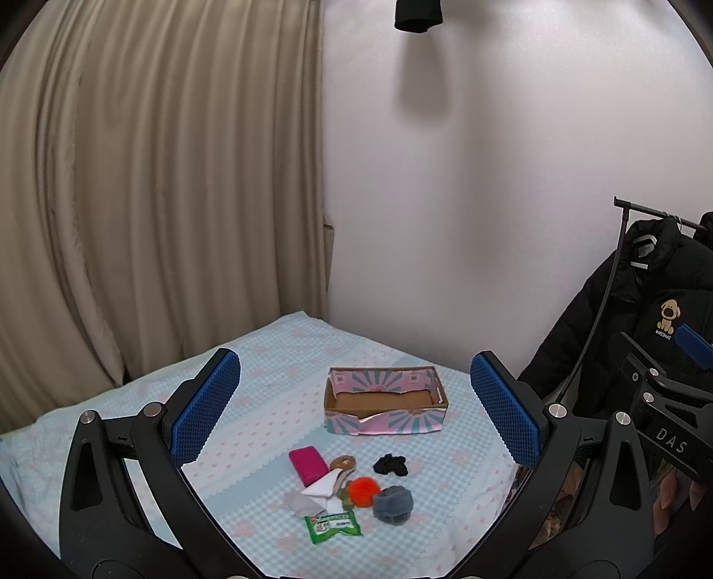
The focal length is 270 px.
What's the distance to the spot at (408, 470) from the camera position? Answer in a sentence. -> The image puts the spot at (408, 470) at a depth of 532 mm.
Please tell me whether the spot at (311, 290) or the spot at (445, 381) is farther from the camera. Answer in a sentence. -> Ranking the spot at (311, 290) and the spot at (445, 381) by depth, the farther comes out as the spot at (311, 290).
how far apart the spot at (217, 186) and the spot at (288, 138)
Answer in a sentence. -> The segment joining the spot at (217, 186) and the spot at (288, 138) has a length of 396 mm.
